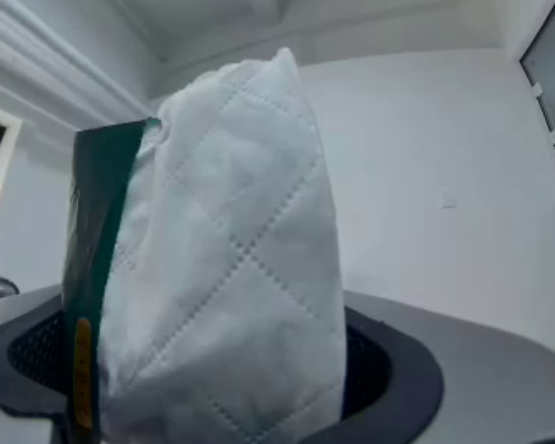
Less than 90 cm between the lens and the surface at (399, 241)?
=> No.
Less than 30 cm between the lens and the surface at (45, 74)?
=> No.
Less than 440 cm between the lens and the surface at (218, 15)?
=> Yes.
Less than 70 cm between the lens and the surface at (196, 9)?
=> No.
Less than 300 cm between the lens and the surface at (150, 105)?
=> Yes.
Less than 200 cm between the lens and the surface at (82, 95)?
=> Yes.
